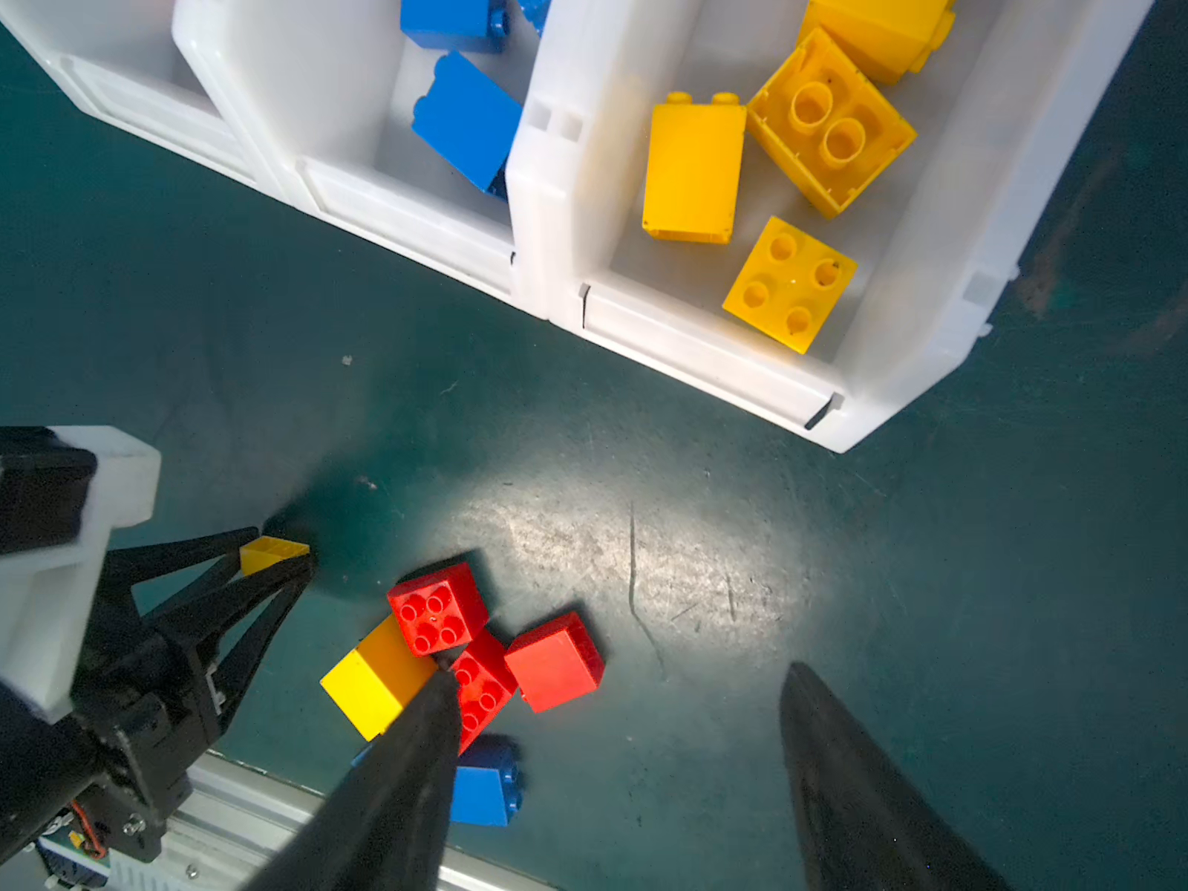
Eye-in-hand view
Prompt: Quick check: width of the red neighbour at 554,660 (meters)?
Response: 0.04

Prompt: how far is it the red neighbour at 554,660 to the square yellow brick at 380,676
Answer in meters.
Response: 0.09

